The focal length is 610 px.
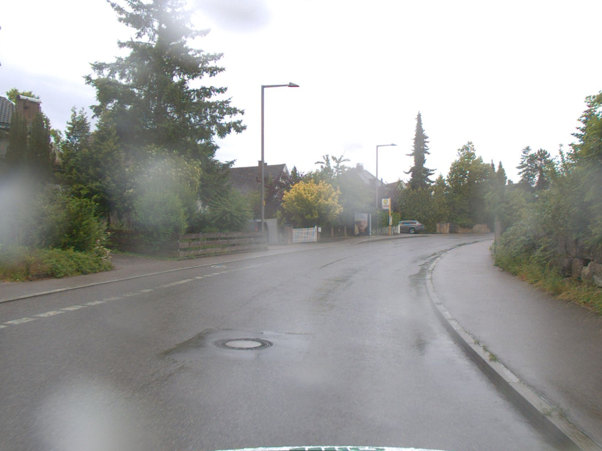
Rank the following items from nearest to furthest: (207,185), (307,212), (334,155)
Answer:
(207,185) < (307,212) < (334,155)

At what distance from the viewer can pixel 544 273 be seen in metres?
13.3

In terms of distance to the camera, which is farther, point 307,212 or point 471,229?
point 471,229

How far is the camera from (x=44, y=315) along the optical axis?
9274mm

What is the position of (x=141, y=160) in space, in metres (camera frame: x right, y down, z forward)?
(-7.21, -2.81, 27.53)

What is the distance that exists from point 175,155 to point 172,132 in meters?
1.65

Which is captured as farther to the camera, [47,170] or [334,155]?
[334,155]

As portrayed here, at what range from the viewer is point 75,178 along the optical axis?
25.2 m

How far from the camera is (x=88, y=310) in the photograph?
9769 mm

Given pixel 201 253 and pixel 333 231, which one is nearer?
pixel 201 253

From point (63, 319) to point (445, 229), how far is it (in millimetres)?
66834

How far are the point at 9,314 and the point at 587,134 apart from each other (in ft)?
32.0

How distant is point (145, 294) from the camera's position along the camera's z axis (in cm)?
1213

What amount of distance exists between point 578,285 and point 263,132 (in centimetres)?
2182

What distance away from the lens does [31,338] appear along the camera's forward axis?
741 cm

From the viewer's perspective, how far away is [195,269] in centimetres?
1821

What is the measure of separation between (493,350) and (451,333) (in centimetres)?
163

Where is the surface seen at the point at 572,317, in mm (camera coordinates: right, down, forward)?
(4063, 1302, 9050)

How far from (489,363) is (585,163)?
220 inches

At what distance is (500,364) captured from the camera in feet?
20.8

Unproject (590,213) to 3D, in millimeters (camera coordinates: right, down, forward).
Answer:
(5813, -237, 12136)

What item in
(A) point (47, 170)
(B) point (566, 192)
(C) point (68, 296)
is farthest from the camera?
(A) point (47, 170)

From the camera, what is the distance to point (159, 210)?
21.9 metres
